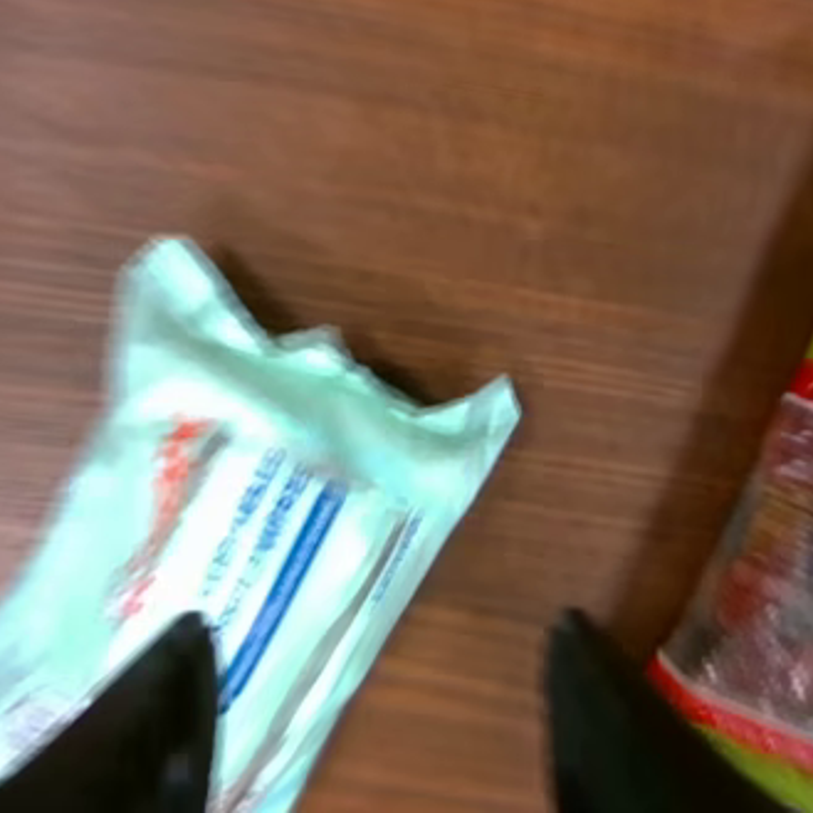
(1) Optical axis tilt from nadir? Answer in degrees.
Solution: about 16°
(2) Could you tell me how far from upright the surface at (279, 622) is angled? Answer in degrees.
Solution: about 85°
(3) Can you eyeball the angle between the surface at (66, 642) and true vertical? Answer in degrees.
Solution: about 64°
